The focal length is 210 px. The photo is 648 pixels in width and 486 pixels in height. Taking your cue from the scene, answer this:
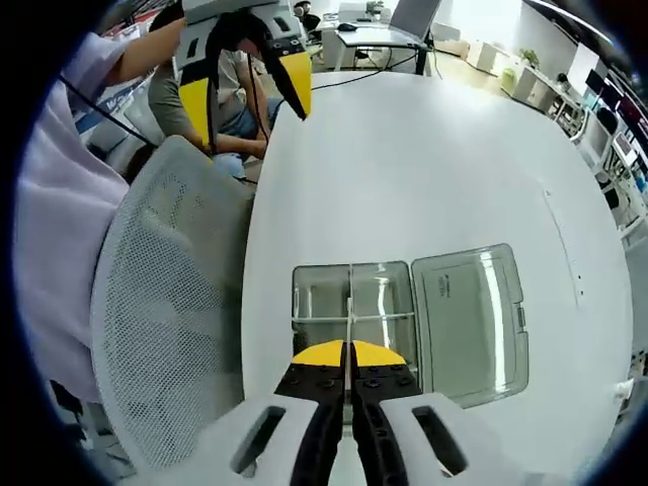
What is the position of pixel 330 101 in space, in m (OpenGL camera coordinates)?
(-0.021, 0.335, -0.417)

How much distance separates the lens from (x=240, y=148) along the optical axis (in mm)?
703

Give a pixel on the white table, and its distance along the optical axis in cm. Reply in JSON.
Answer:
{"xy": [425, 172], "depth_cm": 31.7}

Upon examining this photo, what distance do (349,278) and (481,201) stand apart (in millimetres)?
260

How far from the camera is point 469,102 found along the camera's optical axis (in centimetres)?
44.0

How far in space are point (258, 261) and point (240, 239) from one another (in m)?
0.06

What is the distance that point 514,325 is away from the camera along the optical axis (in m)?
0.15

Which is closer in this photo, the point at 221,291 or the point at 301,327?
the point at 301,327

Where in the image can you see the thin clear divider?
(349, 317)

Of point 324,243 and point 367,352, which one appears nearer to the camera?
point 367,352

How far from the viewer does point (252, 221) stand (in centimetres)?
29.1

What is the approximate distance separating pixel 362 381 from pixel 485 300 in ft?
0.57

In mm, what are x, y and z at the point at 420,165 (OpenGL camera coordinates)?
(136, 134, -323)

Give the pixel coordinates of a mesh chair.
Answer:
(162, 304)

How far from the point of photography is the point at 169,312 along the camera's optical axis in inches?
7.07

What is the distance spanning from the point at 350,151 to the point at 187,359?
1.280ft

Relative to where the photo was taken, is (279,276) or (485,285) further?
(279,276)

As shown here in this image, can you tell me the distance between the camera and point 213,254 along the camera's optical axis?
0.25 m

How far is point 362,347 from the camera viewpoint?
0.10m

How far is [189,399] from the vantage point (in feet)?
0.48
